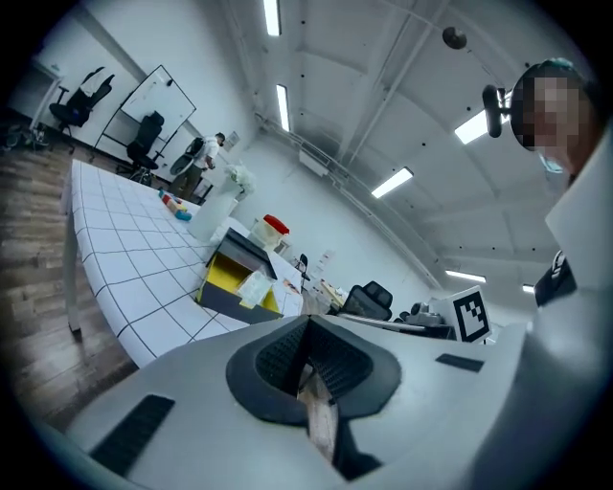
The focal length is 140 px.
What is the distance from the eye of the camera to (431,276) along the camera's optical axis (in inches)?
153.18

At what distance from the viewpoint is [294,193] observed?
4.105 m

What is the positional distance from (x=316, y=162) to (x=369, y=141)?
1.464 m

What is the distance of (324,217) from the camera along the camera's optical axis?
13.567 ft

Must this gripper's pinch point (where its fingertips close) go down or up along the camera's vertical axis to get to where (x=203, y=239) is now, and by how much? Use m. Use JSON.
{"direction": "up", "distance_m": 0.070}

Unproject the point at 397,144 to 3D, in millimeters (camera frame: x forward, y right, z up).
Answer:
(2291, 1791, 2003)

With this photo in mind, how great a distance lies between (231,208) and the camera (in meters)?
0.764

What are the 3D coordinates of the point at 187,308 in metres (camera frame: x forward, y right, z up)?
(0.199, -0.213, -0.114)

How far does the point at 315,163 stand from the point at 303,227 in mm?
1829

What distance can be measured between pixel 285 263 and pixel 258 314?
2.954 ft

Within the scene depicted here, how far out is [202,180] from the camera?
3.173 metres

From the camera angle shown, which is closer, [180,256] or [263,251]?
[180,256]

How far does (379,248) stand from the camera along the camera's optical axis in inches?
165.96

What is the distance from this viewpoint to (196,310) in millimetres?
213

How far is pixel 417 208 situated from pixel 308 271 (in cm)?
353.7

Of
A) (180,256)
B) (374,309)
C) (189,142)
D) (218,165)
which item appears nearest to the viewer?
(180,256)

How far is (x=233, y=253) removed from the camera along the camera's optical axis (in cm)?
41.7

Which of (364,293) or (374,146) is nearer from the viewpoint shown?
(364,293)

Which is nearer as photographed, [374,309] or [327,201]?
[374,309]

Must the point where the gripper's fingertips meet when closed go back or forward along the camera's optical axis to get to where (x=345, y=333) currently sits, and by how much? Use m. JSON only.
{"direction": "back", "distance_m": 0.034}

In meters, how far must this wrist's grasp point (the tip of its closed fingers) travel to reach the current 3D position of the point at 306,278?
3.580

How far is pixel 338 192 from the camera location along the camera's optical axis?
418.7cm

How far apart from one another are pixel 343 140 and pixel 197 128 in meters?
3.313

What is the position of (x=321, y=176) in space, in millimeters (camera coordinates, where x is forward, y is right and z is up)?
(4069, 404, 2030)

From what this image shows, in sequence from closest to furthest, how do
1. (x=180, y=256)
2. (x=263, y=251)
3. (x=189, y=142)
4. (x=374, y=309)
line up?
(x=180, y=256) → (x=263, y=251) → (x=374, y=309) → (x=189, y=142)

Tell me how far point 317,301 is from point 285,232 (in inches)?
134.74

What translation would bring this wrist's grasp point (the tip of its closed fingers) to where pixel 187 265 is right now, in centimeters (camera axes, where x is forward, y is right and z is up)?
(18.1, -30.2, 0.1)
